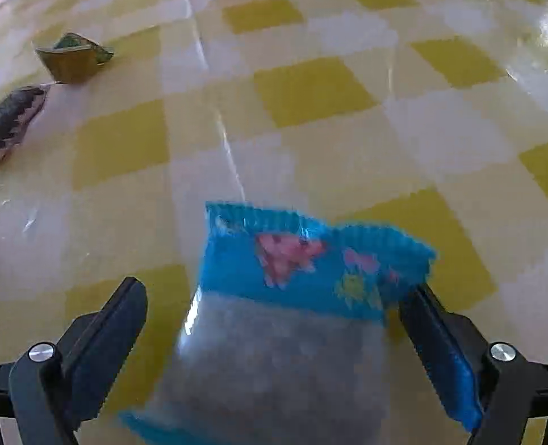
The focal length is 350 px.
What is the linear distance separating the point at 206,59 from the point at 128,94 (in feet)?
0.186

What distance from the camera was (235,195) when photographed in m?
0.149

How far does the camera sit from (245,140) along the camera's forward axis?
165 millimetres

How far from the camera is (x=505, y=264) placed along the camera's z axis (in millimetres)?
120

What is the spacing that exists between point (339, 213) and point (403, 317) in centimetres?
5.1

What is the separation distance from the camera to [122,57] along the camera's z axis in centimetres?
22.3

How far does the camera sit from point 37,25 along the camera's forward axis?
12.13 inches

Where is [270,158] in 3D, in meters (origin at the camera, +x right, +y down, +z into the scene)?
(-0.002, -0.029, 0.158)

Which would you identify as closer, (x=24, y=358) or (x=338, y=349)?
(x=24, y=358)

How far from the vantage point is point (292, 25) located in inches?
8.89

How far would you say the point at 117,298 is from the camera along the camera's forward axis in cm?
9.8

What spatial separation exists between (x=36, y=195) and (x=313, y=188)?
14.7cm

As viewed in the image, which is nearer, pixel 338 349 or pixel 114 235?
pixel 338 349

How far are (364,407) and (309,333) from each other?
30mm

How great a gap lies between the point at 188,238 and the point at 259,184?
38 millimetres

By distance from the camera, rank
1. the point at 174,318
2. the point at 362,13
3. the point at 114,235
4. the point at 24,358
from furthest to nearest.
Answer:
the point at 362,13 → the point at 114,235 → the point at 174,318 → the point at 24,358

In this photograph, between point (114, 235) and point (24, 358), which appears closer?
point (24, 358)

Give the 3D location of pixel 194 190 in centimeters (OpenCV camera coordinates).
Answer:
(-3.5, -1.4, 15.2)

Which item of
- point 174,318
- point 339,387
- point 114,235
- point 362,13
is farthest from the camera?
point 362,13

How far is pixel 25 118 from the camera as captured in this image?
17.8 cm

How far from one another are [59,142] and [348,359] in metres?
0.194

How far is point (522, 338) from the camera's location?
10.4 centimetres

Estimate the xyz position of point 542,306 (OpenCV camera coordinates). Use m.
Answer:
(0.108, 0.037, 0.108)
